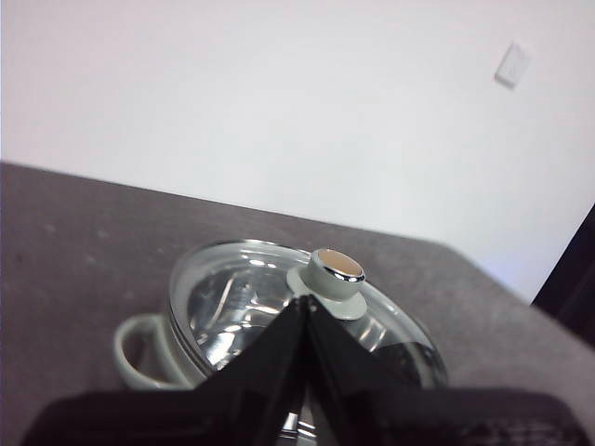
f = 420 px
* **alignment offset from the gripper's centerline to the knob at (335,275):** 2 centimeters to the right, 8 centimeters down.
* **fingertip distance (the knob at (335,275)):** 19 centimeters.
